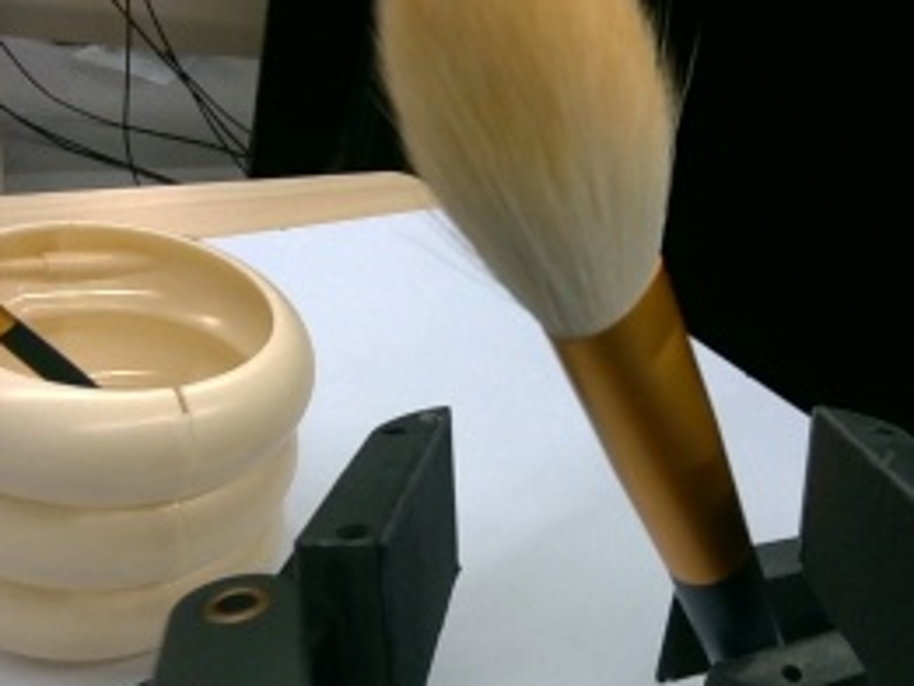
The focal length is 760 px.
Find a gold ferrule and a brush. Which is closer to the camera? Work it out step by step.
Gold ferrule: pixel (628, 365), depth: about 7.6 cm
Brush: pixel (530, 89), depth: about 5.4 cm
Compare the depths: 5.4 < 7.6
Closer to the camera: brush
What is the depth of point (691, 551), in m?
0.097
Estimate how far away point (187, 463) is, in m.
0.184
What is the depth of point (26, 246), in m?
0.214
